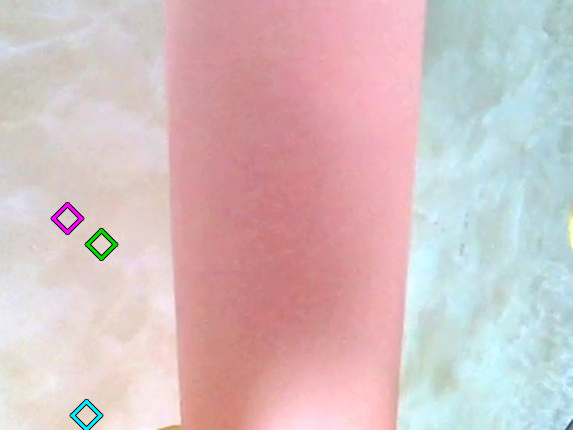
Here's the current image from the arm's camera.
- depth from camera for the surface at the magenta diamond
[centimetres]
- 13.4 cm.
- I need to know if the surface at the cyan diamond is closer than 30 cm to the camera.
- Yes.
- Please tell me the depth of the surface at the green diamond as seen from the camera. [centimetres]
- 14.2 cm.
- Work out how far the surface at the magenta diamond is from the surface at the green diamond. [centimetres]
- 1.1 cm.
